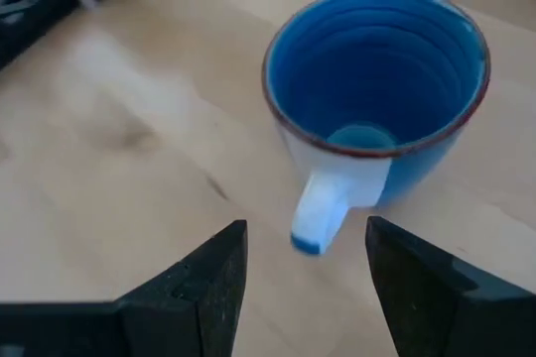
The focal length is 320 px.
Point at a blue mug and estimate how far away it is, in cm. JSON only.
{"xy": [375, 65], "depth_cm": 17.5}
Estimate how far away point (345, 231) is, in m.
0.206
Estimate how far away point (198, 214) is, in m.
0.230
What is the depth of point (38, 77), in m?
0.323
